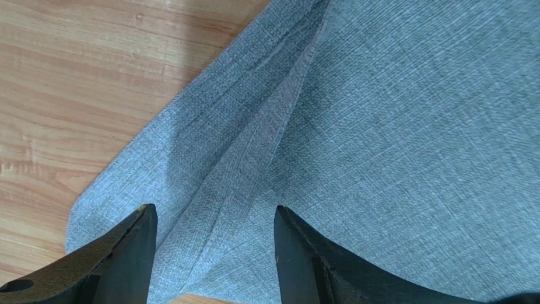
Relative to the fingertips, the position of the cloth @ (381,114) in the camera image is higher.
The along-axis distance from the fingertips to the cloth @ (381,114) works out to 1.6 centimetres.
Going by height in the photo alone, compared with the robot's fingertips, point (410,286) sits lower.
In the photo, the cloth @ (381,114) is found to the right of the gripper.
